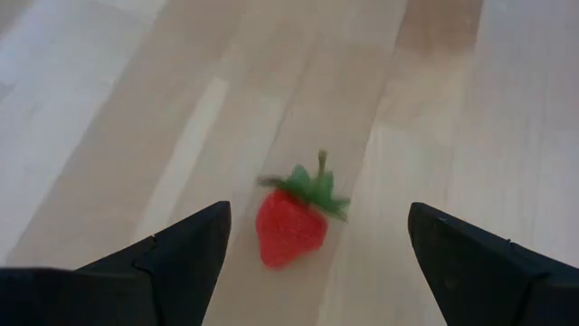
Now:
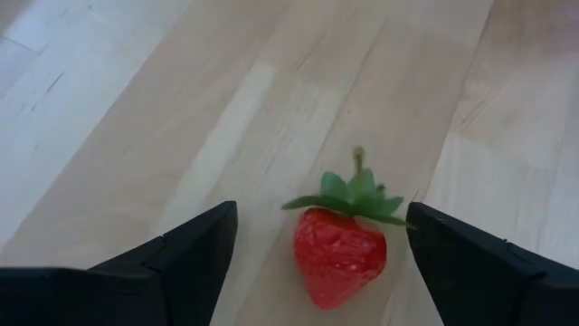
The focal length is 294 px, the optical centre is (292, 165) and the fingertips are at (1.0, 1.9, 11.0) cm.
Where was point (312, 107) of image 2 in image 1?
[262, 112]
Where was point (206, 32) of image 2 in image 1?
[166, 54]
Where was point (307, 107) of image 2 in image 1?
[257, 113]
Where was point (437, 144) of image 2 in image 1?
[365, 133]
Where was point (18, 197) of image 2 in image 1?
[17, 209]
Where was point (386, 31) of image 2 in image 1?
[318, 44]
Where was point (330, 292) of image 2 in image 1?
[281, 256]
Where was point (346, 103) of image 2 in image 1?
[290, 107]
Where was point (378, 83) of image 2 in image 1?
[314, 88]
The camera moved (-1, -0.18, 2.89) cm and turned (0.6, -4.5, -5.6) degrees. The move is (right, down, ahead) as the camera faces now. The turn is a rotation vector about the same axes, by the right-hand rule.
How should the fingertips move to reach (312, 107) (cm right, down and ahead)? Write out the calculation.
Match in image 1: (262, 112)
Lens distortion: small
Without the rotation = (262, 112) rotated by (-0.6, 4.5, 5.6) degrees = (290, 114)
Parallax in x = 290 - 312 = -22 px
Pixels from centre = 290 - 292 = -2 px
Depth = (focal length × move right - pixels from centre × move ahead) / parallax = (294 × (-1) - (-2) × 2.89) / (-22) = (-294 - (-5.78)) / (-22) = -288.22 / (-22) = 13.1 cm
Right of the camera = (x - centre x) × depth / focal length = (312 - 292) × 13.1 / 294 = 0.9 cm
Down from the camera = (y - centre y) × depth / focal length = (107 - 165) × 13.1 / 294 = -2.6 cm
Offset = (right, down, depth) - fingertips = (0.9, -2.6, 13.1) - (1.0, 1.9, 11.0) = (-0.1, -4.5, 2.1) cm
Would closing now pinch that exact spot? no
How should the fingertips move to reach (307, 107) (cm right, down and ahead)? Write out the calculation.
Match in image 1: (257, 113)
Lens distortion: small
Without the rotation = (257, 113) rotated by (-0.6, 4.5, 5.6) degrees = (285, 114)
Parallax in x = 285 - 307 = -22 px
Pixels from centre = 285 - 292 = -7 px
Depth = (focal length × move right - pixels from centre × move ahead) / parallax = (294 × (-1) - (-7) × 2.89) / (-22) = (-294 - (-20.23)) / (-22) = -273.77 / (-22) = 12.4 cm
Right of the camera = (x - centre x) × depth / focal length = (307 - 292) × 12.4 / 294 = 0.6 cm
Down from the camera = (y - centre y) × depth / focal length = (107 - 165) × 12.4 / 294 = -2.4 cm
Offset = (right, down, depth) - fingertips = (0.6, -2.4, 12.4) - (1.0, 1.9, 11.0) = (-0.4, -4.3, 1.4) cm
Would closing now pinch that exact spot? no
